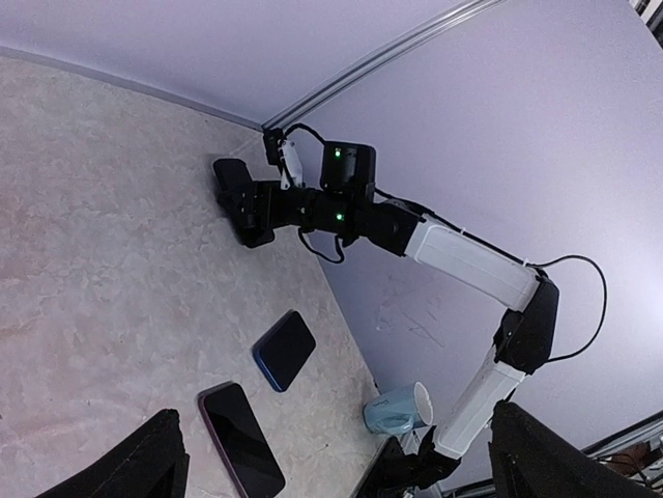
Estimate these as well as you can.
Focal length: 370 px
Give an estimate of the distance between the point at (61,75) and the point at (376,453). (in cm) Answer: My estimate is 79.3 cm.
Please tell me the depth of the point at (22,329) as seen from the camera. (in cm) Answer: I'd say 22.5 cm.
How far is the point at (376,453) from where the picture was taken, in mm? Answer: 612 mm, roughly.
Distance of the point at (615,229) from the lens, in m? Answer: That's 0.589 m.
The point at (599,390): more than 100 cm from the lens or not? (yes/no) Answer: no
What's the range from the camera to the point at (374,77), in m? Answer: Its depth is about 0.781 m.
